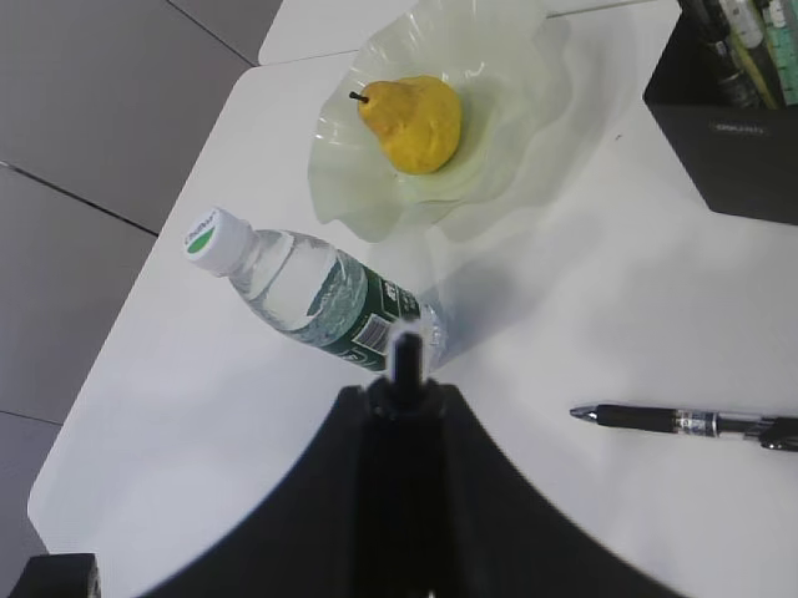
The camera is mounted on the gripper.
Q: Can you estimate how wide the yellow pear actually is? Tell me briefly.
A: A grasp on the yellow pear requires a jaw opening of about 0.069 m.
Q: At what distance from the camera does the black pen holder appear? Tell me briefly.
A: From the lens, the black pen holder is about 0.254 m away.
